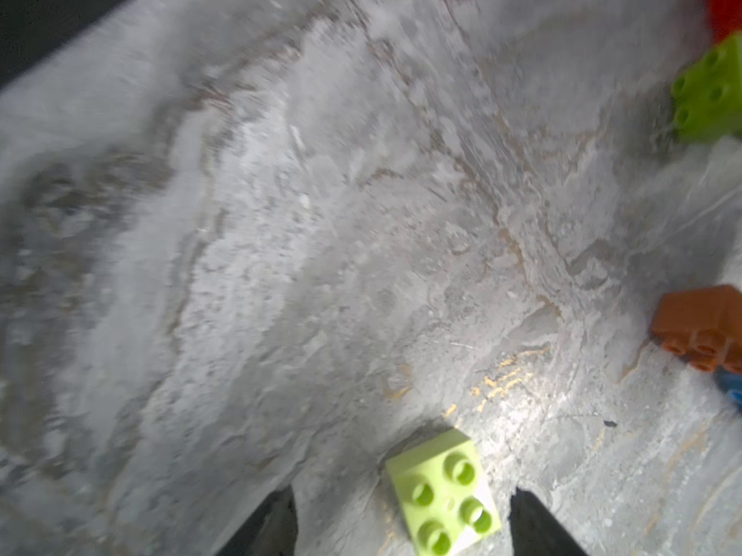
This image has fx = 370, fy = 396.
Prompt: How far left or right of the fingertips is the lime green lego brick?
Response: right 1.3 centimetres

Prompt: How much further along its pointing direction must the tool tip go to reach the level of the lime green lego brick?
A: 1.1 centimetres
B: 2.3 centimetres
C: 5.0 centimetres
D: 10.8 centimetres
Response: B: 2.3 centimetres

